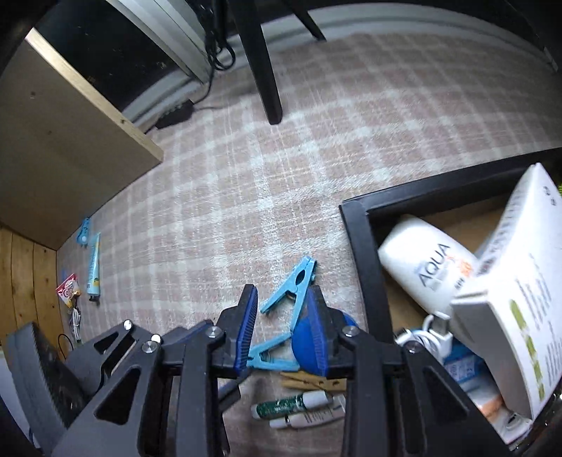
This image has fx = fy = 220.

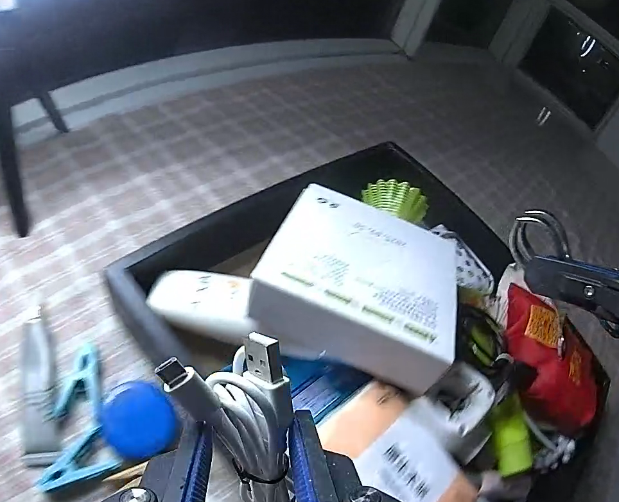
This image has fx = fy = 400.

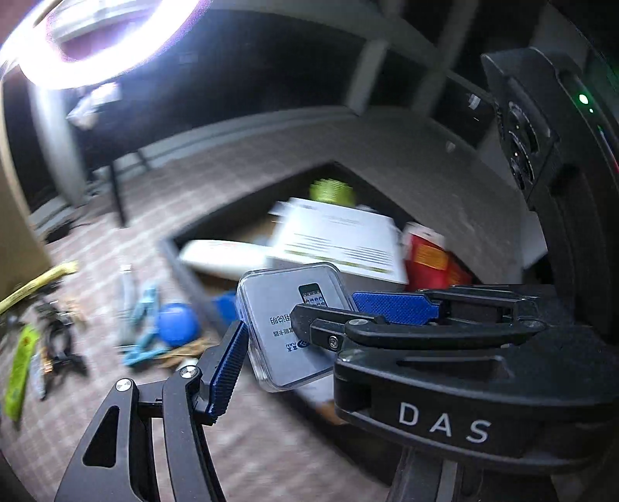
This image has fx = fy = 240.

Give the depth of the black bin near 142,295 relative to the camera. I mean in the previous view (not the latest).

222 mm.

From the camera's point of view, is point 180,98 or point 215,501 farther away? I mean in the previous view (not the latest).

Point 180,98.

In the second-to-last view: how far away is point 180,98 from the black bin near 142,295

309 mm.

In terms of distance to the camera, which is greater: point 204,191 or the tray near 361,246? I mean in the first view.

Point 204,191.

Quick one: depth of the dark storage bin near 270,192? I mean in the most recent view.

317 mm.

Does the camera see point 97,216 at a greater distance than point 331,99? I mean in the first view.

Yes.

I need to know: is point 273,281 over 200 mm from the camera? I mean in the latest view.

No.

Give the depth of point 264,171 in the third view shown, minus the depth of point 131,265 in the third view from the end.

191 mm.

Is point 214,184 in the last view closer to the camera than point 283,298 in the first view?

No.

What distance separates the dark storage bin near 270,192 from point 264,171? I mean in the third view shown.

122 mm.

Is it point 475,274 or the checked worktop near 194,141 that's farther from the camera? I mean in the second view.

The checked worktop near 194,141.

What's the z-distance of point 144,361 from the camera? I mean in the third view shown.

189 mm.

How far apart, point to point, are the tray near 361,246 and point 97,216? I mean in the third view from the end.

396 mm.

